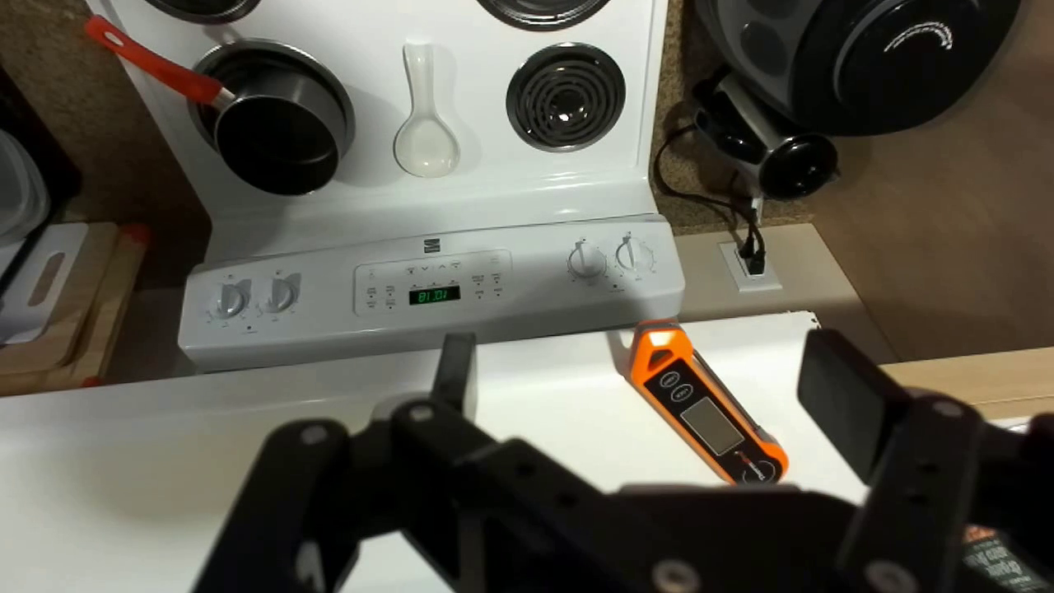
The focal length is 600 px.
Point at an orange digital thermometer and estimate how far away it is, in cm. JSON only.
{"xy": [675, 380], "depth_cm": 34.9}
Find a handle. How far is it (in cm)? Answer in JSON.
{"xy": [415, 52], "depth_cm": 84.7}
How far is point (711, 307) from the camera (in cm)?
99.8
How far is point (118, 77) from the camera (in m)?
0.849
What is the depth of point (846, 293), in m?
1.008
